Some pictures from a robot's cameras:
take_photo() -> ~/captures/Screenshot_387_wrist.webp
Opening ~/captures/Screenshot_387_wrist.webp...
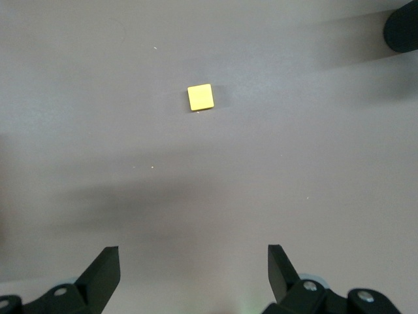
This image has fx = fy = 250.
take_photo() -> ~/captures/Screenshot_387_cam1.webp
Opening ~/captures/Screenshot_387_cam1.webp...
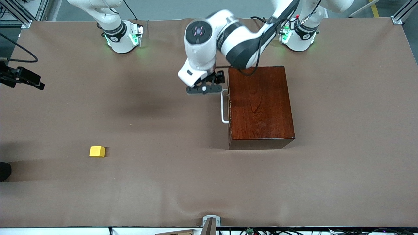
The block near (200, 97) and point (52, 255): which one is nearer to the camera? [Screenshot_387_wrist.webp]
block near (200, 97)

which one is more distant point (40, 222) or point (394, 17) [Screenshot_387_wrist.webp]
point (40, 222)

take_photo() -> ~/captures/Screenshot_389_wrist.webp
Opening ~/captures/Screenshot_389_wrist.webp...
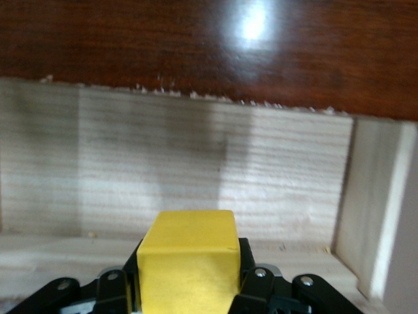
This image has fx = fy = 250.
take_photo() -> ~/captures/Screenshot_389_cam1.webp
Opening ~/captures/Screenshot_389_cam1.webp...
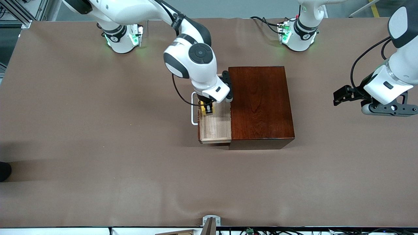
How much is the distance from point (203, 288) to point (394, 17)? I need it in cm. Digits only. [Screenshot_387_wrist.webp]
77.8

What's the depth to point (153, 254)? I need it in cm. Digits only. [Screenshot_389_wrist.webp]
12.1

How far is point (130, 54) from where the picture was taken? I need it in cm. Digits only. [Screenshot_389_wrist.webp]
11.9

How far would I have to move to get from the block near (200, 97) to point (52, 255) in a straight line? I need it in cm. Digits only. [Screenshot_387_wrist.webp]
56.7

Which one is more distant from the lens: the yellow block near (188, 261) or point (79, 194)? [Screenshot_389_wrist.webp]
point (79, 194)

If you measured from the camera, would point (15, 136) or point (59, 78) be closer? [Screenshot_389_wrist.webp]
point (59, 78)

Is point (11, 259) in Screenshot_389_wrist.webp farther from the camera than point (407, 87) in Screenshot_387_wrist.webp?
No.

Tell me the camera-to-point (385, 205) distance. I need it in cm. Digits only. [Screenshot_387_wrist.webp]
62.7

